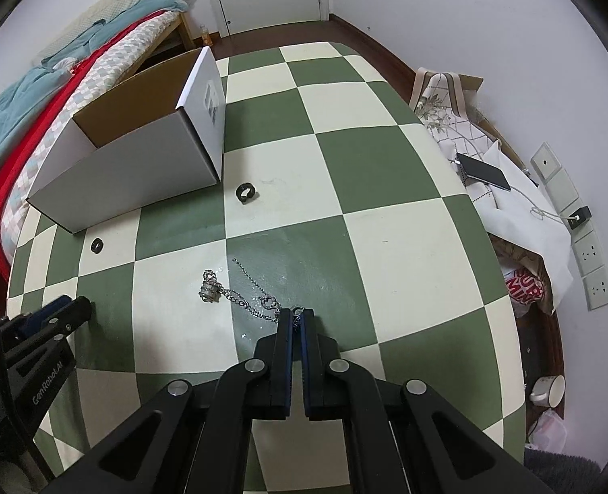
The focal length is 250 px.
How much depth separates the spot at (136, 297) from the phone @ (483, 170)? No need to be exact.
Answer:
319 millimetres
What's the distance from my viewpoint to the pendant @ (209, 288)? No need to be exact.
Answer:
143 millimetres
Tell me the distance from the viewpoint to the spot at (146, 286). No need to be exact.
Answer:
145 millimetres
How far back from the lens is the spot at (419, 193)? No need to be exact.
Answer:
161 millimetres
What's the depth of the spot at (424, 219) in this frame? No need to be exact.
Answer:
153 millimetres
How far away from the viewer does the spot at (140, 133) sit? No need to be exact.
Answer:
114 millimetres
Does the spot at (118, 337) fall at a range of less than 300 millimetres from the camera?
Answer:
Yes
